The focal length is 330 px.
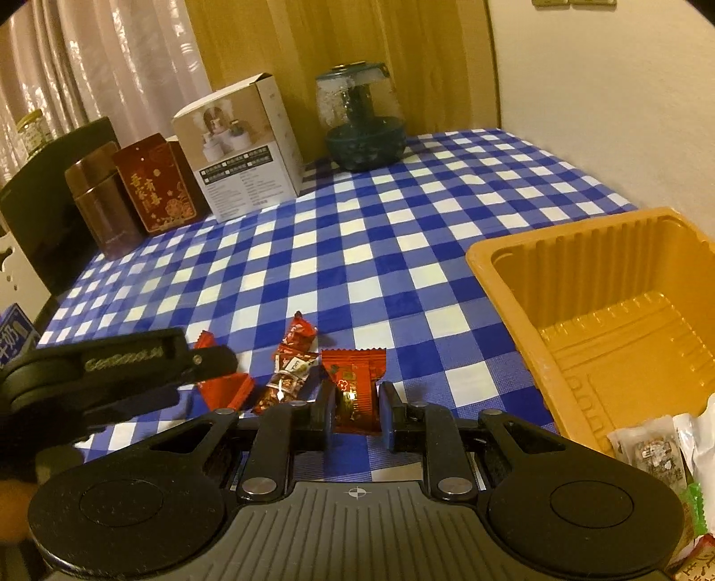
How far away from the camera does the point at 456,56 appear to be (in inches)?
17.98

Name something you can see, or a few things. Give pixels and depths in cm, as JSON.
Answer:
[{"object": "small red candy", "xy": [355, 385], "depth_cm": 14.4}]

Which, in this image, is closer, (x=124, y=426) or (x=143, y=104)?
(x=124, y=426)

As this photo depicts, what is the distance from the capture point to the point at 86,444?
214 mm

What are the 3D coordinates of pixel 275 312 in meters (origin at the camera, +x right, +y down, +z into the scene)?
(-0.070, 0.002, 0.291)

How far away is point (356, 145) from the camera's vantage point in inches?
17.66

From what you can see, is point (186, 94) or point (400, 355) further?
point (186, 94)

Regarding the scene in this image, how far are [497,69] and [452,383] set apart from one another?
611mm

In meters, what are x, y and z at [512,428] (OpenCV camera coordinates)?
(0.043, 0.032, 0.080)

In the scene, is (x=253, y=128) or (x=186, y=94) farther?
(x=186, y=94)

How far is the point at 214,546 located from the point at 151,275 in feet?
1.503

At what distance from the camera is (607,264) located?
19.0 centimetres

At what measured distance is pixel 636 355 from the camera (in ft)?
0.565

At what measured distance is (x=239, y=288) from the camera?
331 millimetres

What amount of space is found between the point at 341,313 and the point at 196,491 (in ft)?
0.729

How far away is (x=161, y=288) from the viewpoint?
37.3cm

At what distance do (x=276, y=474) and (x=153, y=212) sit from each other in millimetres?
562

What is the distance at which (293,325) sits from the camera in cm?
24.2
